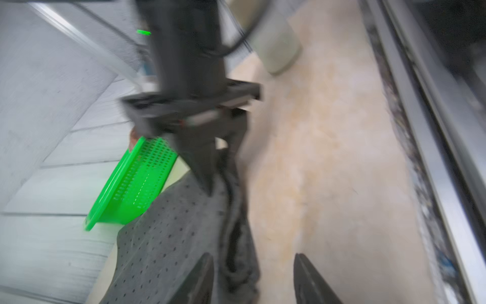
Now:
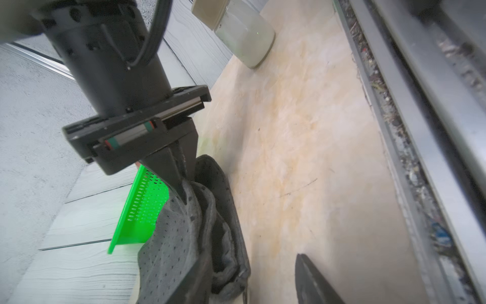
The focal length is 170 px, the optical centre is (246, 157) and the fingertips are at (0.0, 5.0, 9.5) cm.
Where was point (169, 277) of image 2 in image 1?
[160, 265]
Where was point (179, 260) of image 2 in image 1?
[175, 249]
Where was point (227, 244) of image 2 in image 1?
[243, 247]
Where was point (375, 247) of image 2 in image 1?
[394, 267]
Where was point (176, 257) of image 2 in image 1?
[171, 246]
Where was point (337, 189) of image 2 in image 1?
[358, 209]
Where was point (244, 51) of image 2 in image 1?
[270, 56]
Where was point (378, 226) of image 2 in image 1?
[398, 249]
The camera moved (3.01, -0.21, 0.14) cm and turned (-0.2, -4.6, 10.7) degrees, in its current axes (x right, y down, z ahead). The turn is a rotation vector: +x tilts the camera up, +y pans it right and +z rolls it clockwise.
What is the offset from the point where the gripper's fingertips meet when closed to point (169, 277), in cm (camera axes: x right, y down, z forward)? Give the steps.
Match in image 1: (160, 265)
Lens distortion: small
With the camera's turn undone = (160, 265) rotated by (0.2, 4.6, -10.7) degrees = (197, 273)
Shift in x = 197 - 169 = 28 px
Pixels from centre = 197 - 246 = -49 px
Depth = (focal length × move right - pixels from centre × move ahead) / shift = (170 × 3.01 - (-49) × 0.14) / 28 = (511.7 - (-6.86)) / 28 = 518.56 / 28 = 18.5 cm
Right of the camera ≈ -8.4 cm
Down from the camera ≈ 12.1 cm
From the fingertips = (right, down, depth) - fingertips = (-8.4, 12.1, 18.5) - (0.0, 5.0, 9.5) = (-8.4, 7.1, 9.0) cm
If I closed now, would that point be between the fingertips? no
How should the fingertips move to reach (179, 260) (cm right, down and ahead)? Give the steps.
Match in image 1: (175, 249)
Lens distortion: small
With the camera's turn undone = (175, 249) rotated by (0.2, 4.6, -10.7) degrees = (208, 256)
Shift in x = 208 - 179 = 29 px
Pixels from centre = 208 - 246 = -38 px
Depth = (focal length × move right - pixels from centre × move ahead) / shift = (170 × 3.01 - (-38) × 0.14) / 29 = (511.7 - (-5.32)) / 29 = 517.02 / 29 = 17.8 cm
Right of the camera ≈ -7.0 cm
Down from the camera ≈ 10.0 cm
From the fingertips = (right, down, depth) - fingertips = (-7.0, 10.0, 17.8) - (0.0, 5.0, 9.5) = (-7.0, 5.0, 8.3) cm
If I closed now, would that point be between the fingertips? no
